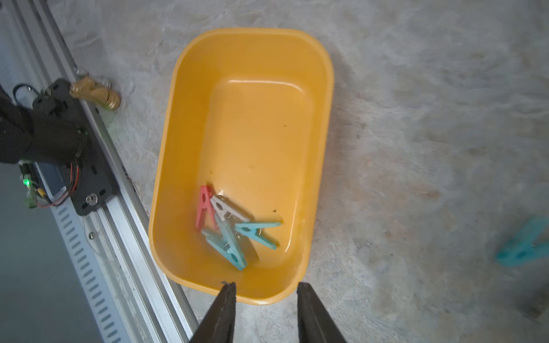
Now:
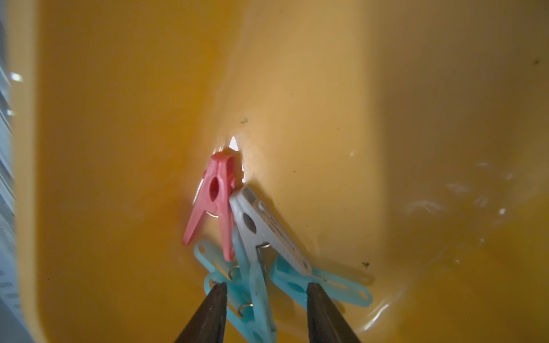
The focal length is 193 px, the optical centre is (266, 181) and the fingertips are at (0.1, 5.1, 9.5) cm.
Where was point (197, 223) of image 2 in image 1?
[200, 216]
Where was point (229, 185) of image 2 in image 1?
[209, 195]
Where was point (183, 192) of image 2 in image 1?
[192, 205]
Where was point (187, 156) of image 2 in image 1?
[192, 190]
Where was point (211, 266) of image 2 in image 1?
[208, 234]
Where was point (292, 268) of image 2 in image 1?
[242, 221]
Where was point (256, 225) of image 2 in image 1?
[222, 206]
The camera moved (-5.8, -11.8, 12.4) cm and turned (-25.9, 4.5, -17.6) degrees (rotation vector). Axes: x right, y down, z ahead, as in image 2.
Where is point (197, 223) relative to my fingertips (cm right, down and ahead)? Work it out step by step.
Match in image 1: (200, 216)
Lens distortion: small
With the camera's turn undone = (200, 216) rotated by (25.9, -4.5, 17.6) degrees = (185, 102)
Parallax in y = 102 - 223 = -121 px
Pixels from centre = 102 - 181 = -79 px
Depth = (focal length · move down - pixels from centre · move ahead) / parallax = (193 · (-11.8) - (-79) · 12.4) / (-121) = (-2277.4 - (-979.6)) / (-121) = -1297.8 / (-121) = 10.7 cm
Right of the camera = (x - centre x) · depth / focal length = (197 - 266) · 10.7 / 193 = -3.8 cm
Down from the camera = (y - centre y) · depth / focal length = (223 - 181) · 10.7 / 193 = 2.3 cm
Offset = (right, down, depth) - fingertips = (-3.8, 2.3, 10.7) - (0.1, 5.1, 9.5) = (-3.9, -2.8, 1.2) cm
Between the fingers? no
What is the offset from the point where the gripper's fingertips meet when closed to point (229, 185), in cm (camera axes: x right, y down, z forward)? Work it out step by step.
Match in image 1: (209, 195)
Lens distortion: small
With the camera's turn undone = (209, 195) rotated by (25.9, -4.5, 17.6) degrees = (198, 81)
Parallax in y = 81 - 185 = -104 px
Pixels from centre = 81 - 181 = -100 px
Depth = (focal length · move down - pixels from centre · move ahead) / parallax = (193 · (-11.8) - (-100) · 12.4) / (-104) = (-2277.4 - (-1240)) / (-104) = -1037.4 / (-104) = 10.0 cm
Right of the camera = (x - centre x) · depth / focal length = (229 - 266) · 10.0 / 193 = -1.9 cm
Down from the camera = (y - centre y) · depth / focal length = (185 - 181) · 10.0 / 193 = 0.2 cm
Offset = (right, down, depth) - fingertips = (-1.9, 0.2, 10.0) - (0.1, 5.1, 9.5) = (-2.0, -4.9, 0.5) cm
Between the fingers? no
